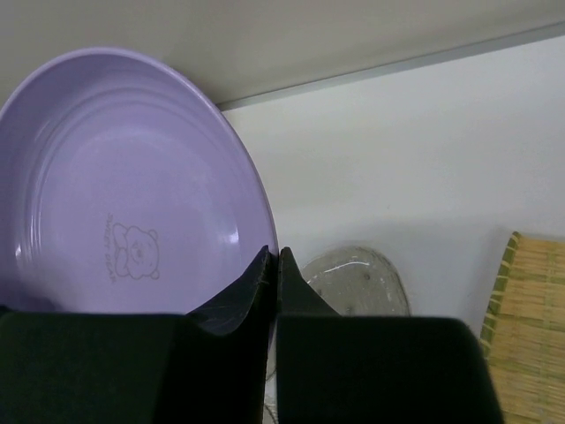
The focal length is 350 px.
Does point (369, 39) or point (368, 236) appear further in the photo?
point (369, 39)

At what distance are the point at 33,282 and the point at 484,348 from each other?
0.375 m

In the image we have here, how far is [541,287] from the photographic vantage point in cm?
33.5

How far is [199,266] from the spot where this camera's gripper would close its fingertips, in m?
0.052

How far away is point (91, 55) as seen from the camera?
0.161m

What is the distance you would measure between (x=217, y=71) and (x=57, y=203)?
44.5 cm

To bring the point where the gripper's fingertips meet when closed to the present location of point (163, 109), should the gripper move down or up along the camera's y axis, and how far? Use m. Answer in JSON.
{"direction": "up", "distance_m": 0.068}

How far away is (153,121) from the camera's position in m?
0.175

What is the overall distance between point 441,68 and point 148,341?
0.540 meters

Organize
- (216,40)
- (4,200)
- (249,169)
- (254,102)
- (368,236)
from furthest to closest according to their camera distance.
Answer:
1. (254,102)
2. (216,40)
3. (368,236)
4. (4,200)
5. (249,169)

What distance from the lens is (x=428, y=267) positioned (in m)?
0.404

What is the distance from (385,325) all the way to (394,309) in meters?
0.401

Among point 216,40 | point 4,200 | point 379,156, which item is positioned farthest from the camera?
point 216,40

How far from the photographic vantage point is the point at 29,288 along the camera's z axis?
20.9cm

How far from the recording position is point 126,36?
523mm

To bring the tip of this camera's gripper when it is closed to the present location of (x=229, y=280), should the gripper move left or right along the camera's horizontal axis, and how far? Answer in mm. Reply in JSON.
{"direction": "left", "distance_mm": 25}

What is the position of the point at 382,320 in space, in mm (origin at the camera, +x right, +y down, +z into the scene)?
(9, 11, 34)

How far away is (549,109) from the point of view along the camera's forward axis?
0.401m

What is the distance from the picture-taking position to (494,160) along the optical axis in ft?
1.345

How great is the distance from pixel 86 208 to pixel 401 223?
1.144 ft

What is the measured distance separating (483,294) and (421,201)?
0.126 metres

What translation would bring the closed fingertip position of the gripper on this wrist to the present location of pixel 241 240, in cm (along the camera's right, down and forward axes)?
(-1.8, -0.4, 1.9)

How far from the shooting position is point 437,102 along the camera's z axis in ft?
1.524

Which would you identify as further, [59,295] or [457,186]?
[457,186]

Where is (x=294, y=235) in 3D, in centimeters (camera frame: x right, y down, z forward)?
(0.6, 3.7, 49.3)

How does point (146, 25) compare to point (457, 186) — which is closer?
point (457, 186)

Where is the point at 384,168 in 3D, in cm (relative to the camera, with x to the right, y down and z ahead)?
(12.7, -5.6, 46.8)
